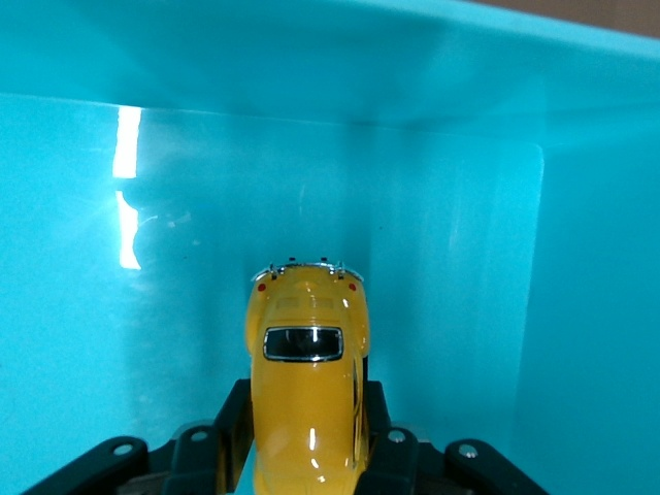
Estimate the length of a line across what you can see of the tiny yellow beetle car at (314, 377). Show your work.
Real size ≈ 3.9 cm
Edges: (252, 377), (365, 377)
Size in the image = 365 - 252 = 113 px
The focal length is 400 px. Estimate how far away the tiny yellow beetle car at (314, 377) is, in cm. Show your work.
Depth = focal length × real size / size in the image = 400 × 3.9 / 113 = 13.8 cm
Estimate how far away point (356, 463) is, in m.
0.132
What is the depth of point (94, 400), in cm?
16.9
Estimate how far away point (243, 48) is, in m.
0.101
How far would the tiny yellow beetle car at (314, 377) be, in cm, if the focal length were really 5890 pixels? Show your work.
Depth = focal length × real size / size in the image = 5890 × 3.9 / 113 = 203.3 cm
